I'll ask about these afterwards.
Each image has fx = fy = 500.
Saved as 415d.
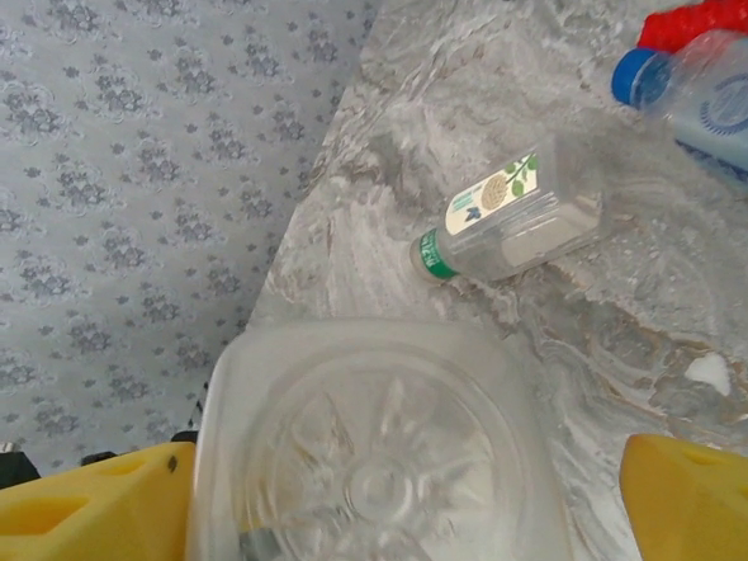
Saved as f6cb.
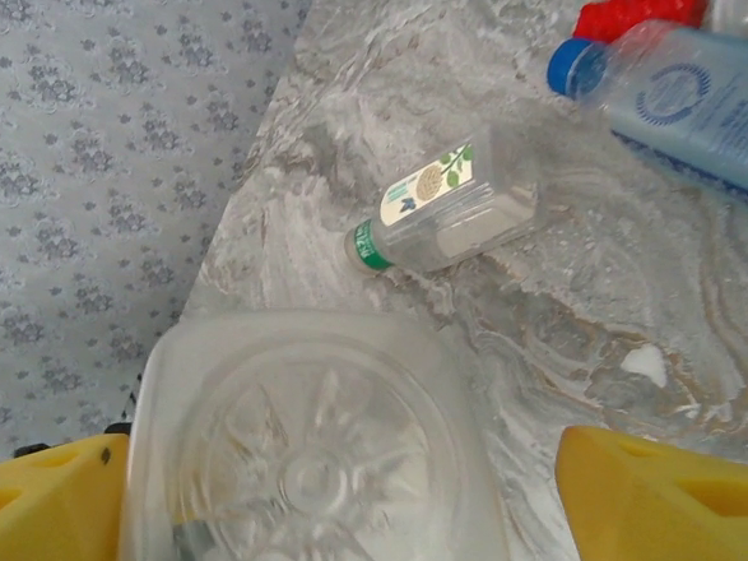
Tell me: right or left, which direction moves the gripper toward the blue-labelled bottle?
right
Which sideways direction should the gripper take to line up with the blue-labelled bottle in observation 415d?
right
